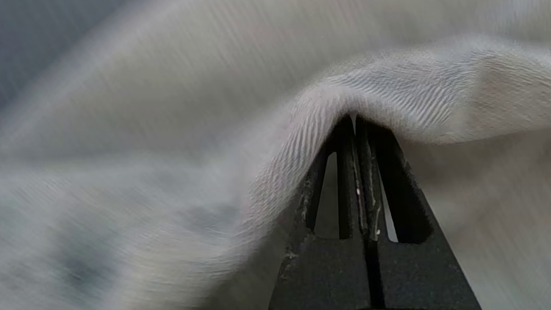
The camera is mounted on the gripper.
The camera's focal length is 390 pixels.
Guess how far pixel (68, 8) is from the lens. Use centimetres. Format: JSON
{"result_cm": 18.8}
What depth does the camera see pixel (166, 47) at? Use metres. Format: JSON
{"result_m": 0.156}
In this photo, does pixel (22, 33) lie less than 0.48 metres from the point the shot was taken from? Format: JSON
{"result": true}
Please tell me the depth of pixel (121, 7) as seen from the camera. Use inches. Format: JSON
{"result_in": 6.9}
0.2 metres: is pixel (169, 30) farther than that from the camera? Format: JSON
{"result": false}
